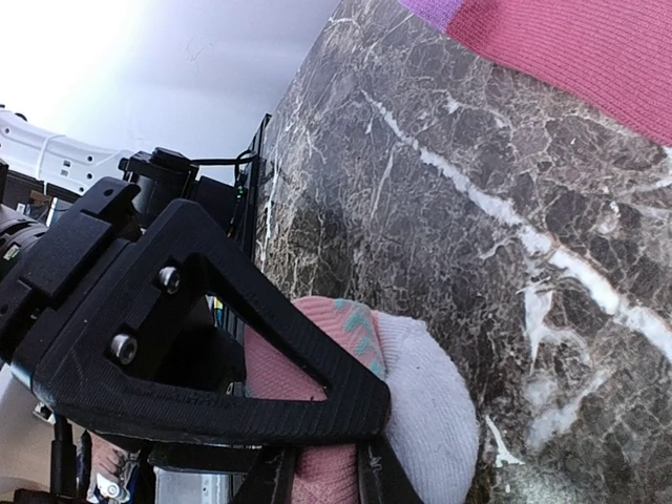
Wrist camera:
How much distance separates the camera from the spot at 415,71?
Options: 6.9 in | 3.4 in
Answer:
6.9 in
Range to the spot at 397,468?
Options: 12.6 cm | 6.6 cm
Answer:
6.6 cm
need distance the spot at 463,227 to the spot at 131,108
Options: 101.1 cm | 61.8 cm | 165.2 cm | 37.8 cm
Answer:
61.8 cm
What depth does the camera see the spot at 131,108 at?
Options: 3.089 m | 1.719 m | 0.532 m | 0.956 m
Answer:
0.532 m
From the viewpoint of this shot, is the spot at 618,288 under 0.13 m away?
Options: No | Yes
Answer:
Yes
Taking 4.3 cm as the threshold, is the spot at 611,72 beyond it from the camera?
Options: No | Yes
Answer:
Yes
